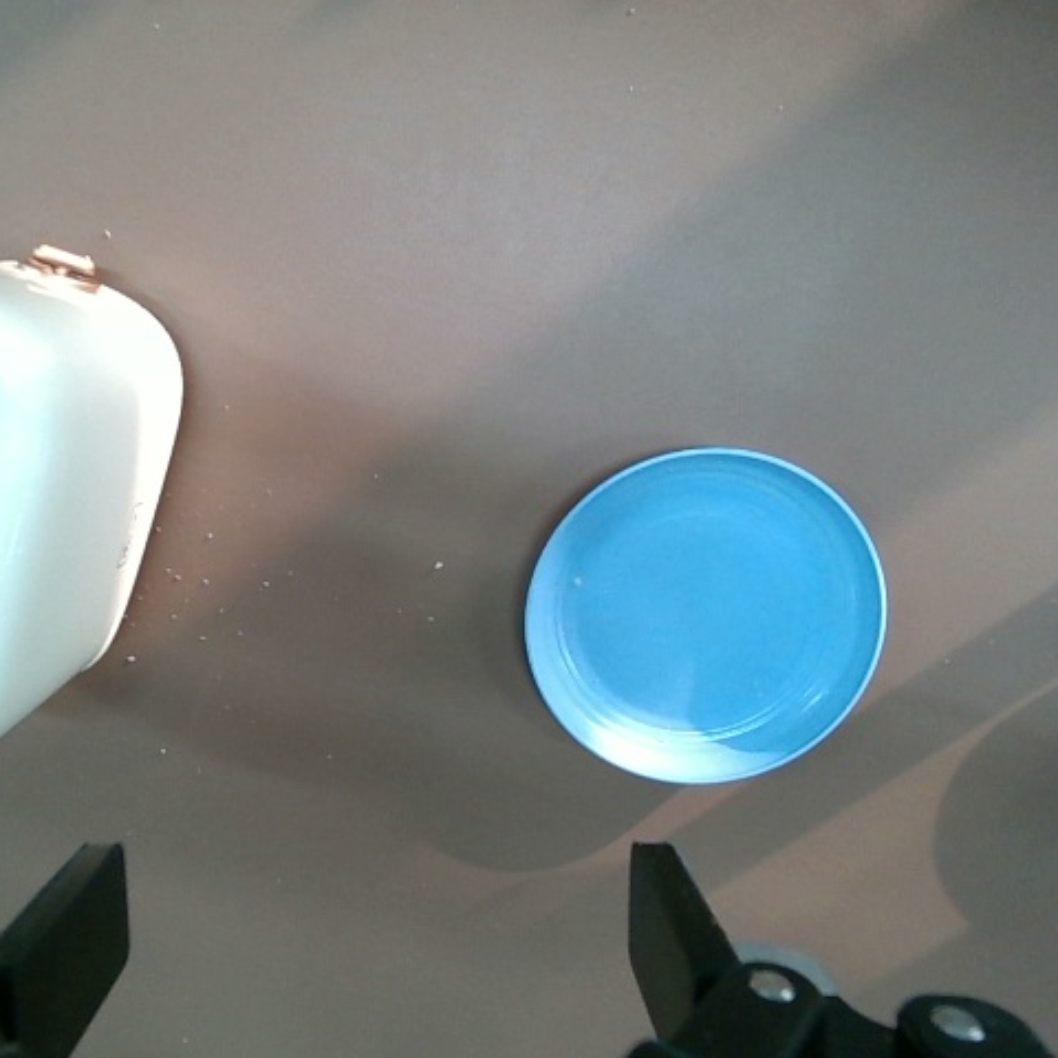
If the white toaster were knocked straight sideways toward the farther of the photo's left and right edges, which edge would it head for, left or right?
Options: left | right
right
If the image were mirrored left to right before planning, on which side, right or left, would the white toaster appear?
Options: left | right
right
